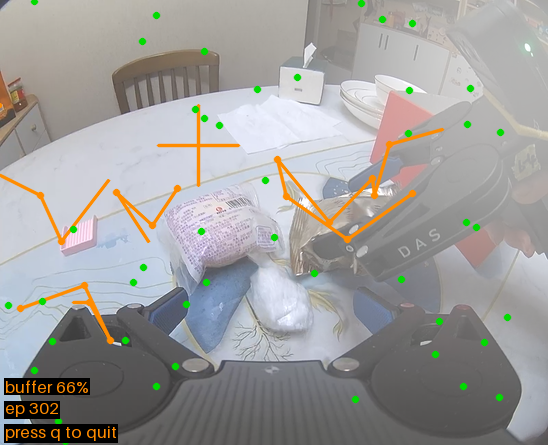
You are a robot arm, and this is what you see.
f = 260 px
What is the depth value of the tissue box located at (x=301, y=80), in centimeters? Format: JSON {"estimate_cm": 42.6}
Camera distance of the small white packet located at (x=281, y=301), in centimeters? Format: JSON {"estimate_cm": 15.9}
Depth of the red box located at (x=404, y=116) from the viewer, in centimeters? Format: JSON {"estimate_cm": 24.9}
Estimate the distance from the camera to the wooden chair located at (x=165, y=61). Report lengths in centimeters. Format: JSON {"estimate_cm": 81.1}
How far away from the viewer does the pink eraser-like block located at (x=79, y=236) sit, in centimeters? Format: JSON {"estimate_cm": 20.9}
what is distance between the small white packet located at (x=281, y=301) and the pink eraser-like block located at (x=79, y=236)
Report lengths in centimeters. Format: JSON {"estimate_cm": 21.2}
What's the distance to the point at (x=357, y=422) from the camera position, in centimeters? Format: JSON {"estimate_cm": 3.7}
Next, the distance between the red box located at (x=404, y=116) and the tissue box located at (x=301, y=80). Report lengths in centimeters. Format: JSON {"estimate_cm": 25.1}
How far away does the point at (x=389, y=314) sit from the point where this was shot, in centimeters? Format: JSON {"estimate_cm": 9.7}
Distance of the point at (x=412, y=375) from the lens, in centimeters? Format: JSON {"estimate_cm": 4.7}
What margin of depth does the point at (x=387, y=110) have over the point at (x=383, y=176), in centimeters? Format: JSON {"estimate_cm": 7.0}
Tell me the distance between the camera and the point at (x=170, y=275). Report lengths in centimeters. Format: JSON {"estimate_cm": 19.8}
